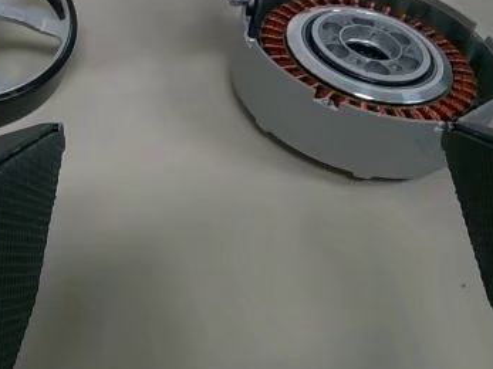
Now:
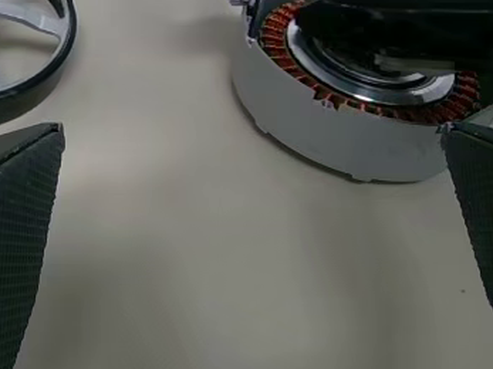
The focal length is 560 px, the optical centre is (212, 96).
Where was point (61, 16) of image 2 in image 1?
[62, 18]
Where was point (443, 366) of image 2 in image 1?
[445, 361]
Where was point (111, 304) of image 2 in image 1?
[116, 303]
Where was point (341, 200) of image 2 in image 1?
[342, 199]
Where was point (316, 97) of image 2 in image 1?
[316, 95]
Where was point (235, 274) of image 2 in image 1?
[238, 273]
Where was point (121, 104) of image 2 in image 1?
[122, 105]
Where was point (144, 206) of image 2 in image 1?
[146, 206]
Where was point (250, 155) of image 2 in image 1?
[251, 154]
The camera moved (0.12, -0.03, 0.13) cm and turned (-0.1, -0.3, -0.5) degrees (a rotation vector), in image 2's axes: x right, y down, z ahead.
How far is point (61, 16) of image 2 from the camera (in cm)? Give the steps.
In image 1: (62, 18)
Lens distortion: small
With the camera's turn undone = (62, 18) rotated by (0.1, 0.3, 0.5) degrees = (66, 16)
Shift in x = 66 - 61 = 5 px, too small to triangulate
Depth by eye ≈ 19.5 cm
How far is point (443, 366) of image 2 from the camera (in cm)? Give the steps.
In image 1: (445, 361)
Lens distortion: too large to triangulate
Depth by eye ≈ 12.9 cm
